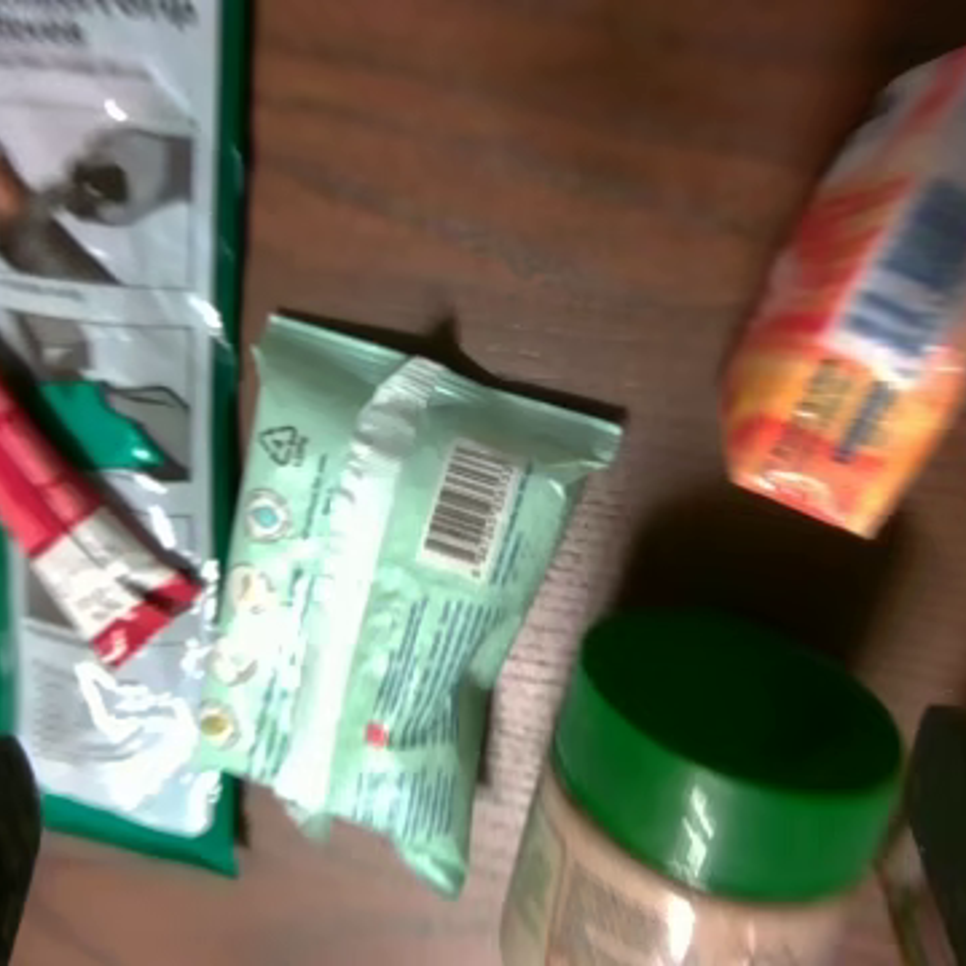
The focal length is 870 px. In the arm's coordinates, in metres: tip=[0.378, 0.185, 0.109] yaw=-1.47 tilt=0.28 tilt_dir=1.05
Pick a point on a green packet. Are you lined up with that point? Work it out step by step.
Green packet: at (414, 470)
Going straight down, the gripper lands at: (557, 519)
Error right in the image ~ -0.031 m
Error up in the image ~ 0.010 m
Image right, in the arm's axes = (cos(yaw), sin(yaw)) = (cos(-1.47), sin(-1.47)) = (0.101, -0.995)
Image up, in the arm's axes = (-sin(yaw), cos(yaw)) = (0.995, 0.101)
Move = error right * image right + error up * image up = -0.031 * (0.101, -0.995) + 0.010 * (0.995, 0.101) = (0.007, 0.032) m
New position = tip + move = (0.378, 0.185) + (0.007, 0.032) = (0.385, 0.217) m
Length of the move = sqrt(0.007**2 + 0.032**2) = 0.033 m
Lined up (within 0.02 m)? 0.033 >= 0.02, so no
